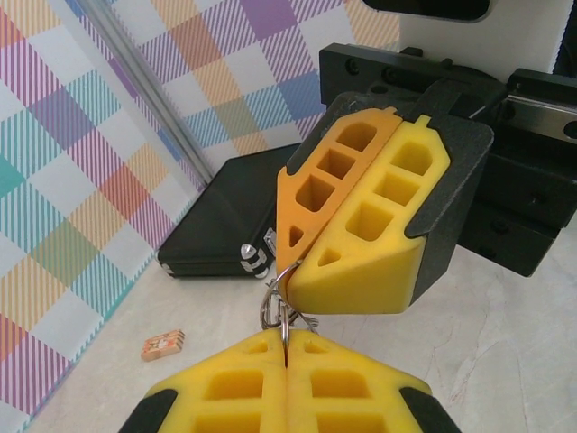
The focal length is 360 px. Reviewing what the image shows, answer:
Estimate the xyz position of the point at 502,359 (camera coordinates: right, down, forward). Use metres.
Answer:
(0.197, 0.127, 0.315)

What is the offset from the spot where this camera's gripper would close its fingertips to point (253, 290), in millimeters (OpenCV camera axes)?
(-45, 72, 433)

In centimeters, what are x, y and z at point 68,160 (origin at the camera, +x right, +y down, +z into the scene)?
(-39.8, -10.7, 65.2)

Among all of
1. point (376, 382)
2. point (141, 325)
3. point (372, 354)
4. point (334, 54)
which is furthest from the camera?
point (141, 325)

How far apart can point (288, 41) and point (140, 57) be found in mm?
345

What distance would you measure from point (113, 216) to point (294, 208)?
0.70m

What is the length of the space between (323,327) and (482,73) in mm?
356

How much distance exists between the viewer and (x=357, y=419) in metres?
0.06

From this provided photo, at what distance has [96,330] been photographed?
0.65 m

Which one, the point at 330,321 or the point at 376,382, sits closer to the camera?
the point at 376,382

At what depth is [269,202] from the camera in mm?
573

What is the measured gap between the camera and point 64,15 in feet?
2.24

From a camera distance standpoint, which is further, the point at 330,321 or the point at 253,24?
the point at 253,24

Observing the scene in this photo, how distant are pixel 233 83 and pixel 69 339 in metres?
0.59

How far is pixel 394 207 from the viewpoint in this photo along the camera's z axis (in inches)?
3.84

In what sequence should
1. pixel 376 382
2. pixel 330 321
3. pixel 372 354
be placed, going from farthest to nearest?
pixel 330 321 → pixel 372 354 → pixel 376 382

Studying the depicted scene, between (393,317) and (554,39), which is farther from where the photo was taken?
(393,317)

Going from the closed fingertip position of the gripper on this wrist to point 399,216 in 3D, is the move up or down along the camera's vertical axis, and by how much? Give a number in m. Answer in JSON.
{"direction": "up", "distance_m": 0.035}

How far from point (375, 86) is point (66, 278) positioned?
2.169ft

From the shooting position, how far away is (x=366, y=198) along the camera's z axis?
0.333 ft

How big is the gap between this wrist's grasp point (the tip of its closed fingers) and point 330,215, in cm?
3.9

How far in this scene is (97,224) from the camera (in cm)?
68.3

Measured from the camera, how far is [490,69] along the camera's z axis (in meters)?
0.12

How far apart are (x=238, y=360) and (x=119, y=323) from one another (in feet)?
2.03

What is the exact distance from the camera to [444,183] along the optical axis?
0.314 ft

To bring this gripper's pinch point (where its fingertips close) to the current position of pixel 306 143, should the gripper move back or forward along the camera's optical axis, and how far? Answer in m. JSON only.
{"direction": "forward", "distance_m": 0.026}

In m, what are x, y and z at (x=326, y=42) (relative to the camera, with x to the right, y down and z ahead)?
(0.080, -0.323, 0.651)
